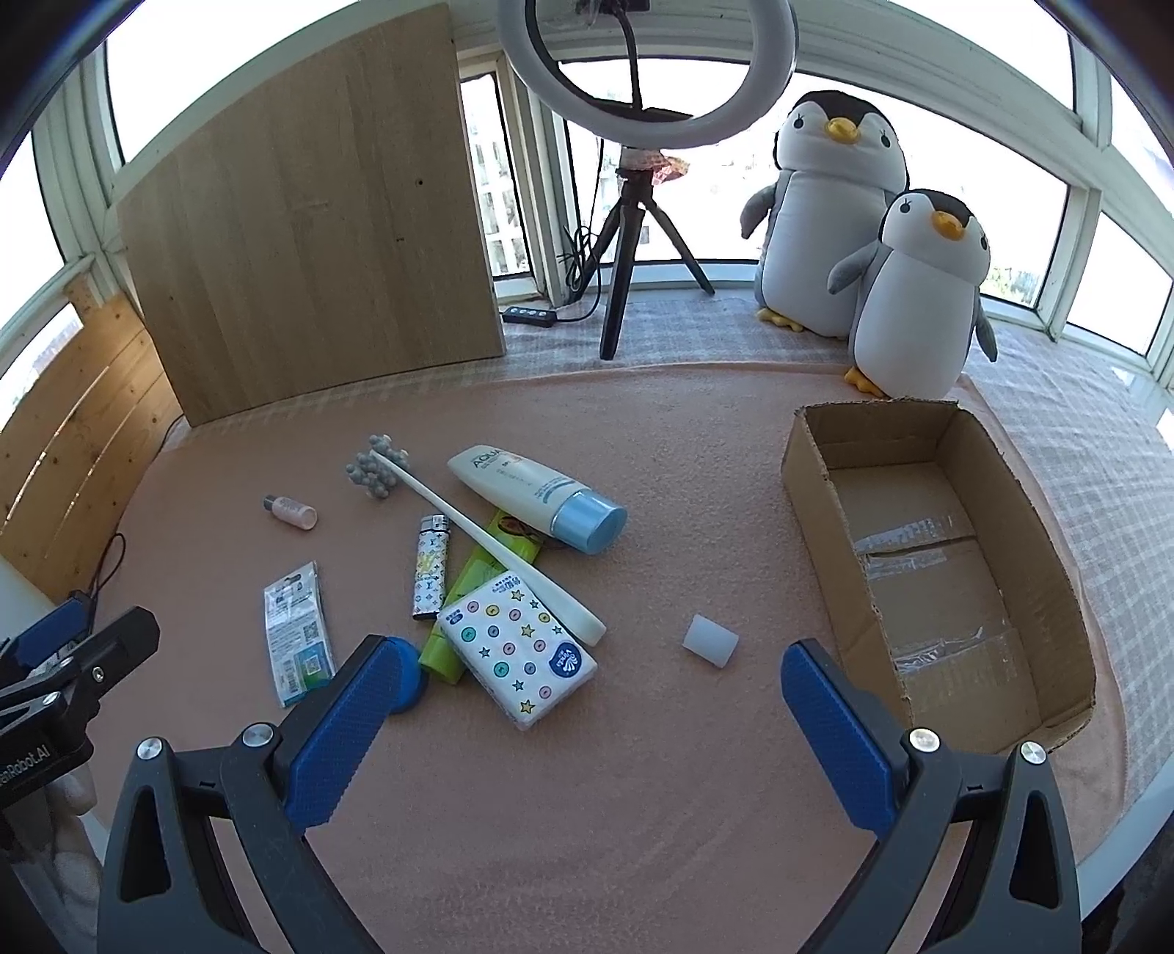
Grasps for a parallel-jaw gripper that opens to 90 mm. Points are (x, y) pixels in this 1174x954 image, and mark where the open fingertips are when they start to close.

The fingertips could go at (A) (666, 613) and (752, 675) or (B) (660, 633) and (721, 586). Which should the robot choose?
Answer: A

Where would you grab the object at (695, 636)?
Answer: [[691, 674], [724, 616]]

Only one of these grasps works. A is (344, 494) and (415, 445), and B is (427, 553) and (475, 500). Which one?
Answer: A

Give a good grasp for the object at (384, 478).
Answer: [[391, 500], [431, 472]]

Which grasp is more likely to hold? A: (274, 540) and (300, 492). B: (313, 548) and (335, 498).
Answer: A

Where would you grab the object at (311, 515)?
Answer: [[278, 532], [301, 498]]

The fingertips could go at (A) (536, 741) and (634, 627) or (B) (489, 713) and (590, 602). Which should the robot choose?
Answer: B

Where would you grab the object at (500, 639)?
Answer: [[452, 666], [566, 577]]

